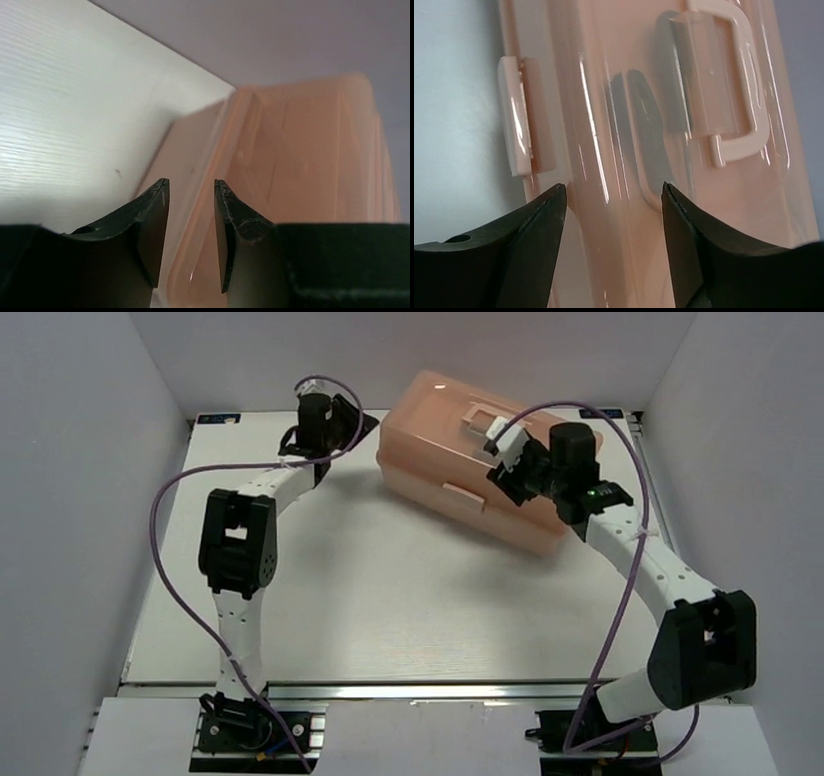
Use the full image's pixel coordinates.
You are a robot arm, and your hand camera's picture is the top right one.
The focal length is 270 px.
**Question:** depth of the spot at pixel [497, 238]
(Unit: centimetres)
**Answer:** 7.4 cm.

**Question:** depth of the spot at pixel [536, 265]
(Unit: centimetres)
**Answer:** 9.8 cm.

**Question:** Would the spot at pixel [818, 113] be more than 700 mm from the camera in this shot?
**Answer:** No.

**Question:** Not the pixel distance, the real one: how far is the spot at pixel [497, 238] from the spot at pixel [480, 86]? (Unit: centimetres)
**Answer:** 28.3 cm.

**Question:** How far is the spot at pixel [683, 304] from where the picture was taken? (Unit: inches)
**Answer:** 3.7 in.

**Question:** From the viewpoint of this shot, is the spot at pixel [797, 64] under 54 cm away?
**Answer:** Yes.

